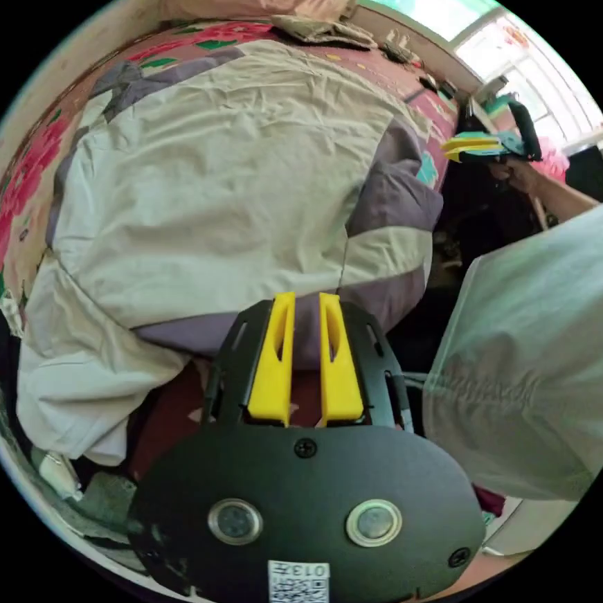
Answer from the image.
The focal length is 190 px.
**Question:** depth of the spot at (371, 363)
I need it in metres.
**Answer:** 0.077 metres

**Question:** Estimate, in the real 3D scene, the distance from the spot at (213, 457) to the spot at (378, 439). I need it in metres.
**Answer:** 0.048 metres

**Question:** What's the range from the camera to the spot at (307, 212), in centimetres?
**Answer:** 26.8 centimetres

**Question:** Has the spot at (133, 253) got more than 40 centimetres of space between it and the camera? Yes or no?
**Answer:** no

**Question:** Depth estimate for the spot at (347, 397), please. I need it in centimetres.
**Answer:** 6.6 centimetres

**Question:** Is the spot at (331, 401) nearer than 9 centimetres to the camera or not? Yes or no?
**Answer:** yes

